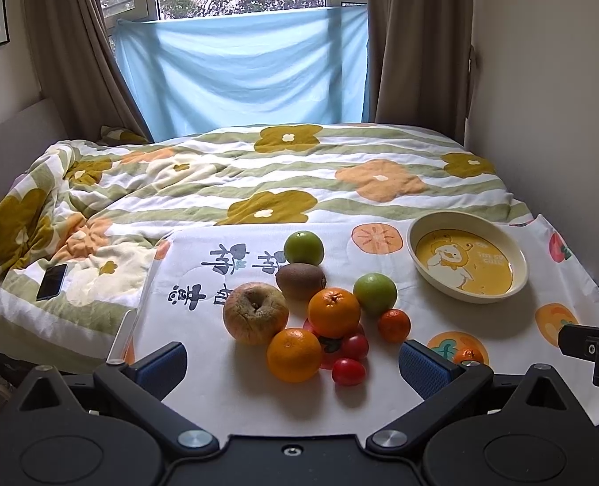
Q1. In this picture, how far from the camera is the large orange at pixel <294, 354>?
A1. 0.314 m

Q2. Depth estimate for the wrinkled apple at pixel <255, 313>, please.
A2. 0.340 m

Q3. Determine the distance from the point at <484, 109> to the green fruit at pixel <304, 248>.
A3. 1.386 m

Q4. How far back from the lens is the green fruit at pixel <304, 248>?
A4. 0.447 m

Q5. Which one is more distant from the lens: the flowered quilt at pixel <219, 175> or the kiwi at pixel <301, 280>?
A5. the flowered quilt

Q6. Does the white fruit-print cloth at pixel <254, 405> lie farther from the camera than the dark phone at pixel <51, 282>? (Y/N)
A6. N

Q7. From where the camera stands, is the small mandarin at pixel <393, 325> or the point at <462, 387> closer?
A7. the point at <462, 387>

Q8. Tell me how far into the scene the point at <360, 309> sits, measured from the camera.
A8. 0.402 m

